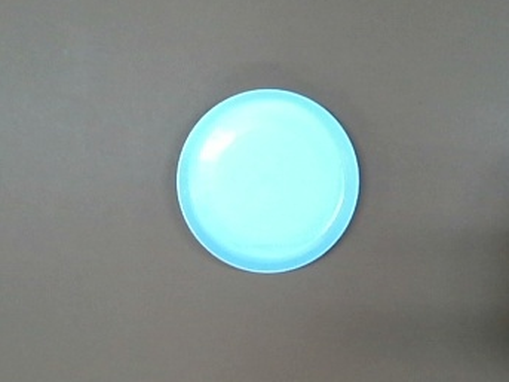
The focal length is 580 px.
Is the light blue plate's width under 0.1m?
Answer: No
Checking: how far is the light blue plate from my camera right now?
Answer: 0.593m
